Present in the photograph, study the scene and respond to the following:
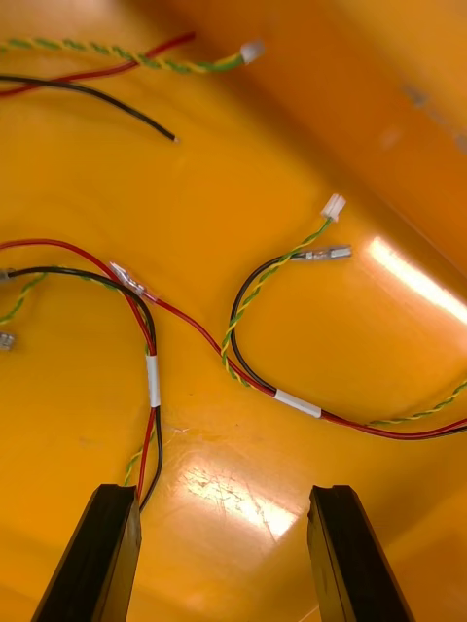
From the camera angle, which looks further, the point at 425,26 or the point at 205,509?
the point at 205,509

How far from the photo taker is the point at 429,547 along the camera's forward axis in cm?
18.7

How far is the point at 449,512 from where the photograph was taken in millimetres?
188

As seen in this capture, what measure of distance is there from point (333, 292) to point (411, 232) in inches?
1.41

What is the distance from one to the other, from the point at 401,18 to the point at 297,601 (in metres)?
0.26

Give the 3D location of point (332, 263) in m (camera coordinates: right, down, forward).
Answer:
(0.041, -0.018, 0.146)

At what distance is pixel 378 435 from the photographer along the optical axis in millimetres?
175

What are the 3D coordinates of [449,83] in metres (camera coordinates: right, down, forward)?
(0.041, -0.041, 0.069)

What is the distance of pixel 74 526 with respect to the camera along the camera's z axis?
18.9 cm

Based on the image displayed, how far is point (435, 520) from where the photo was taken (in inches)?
7.51

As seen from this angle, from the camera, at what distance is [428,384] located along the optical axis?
166 mm

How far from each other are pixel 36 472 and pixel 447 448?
0.19 meters

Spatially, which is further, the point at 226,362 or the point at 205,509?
the point at 205,509

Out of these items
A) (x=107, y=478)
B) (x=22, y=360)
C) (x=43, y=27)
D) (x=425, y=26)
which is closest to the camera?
(x=425, y=26)

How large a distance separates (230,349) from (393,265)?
7.1cm

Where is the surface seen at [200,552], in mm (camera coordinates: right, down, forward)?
(-13, 126, 198)

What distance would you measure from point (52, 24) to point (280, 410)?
161 millimetres

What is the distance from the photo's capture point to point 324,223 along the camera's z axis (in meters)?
0.14

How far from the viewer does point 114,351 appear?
155mm

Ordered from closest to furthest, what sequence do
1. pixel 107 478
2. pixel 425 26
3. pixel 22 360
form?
pixel 425 26 → pixel 22 360 → pixel 107 478

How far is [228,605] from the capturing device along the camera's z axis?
0.702 feet

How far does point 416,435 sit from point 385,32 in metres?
0.16

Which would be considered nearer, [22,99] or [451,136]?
[451,136]
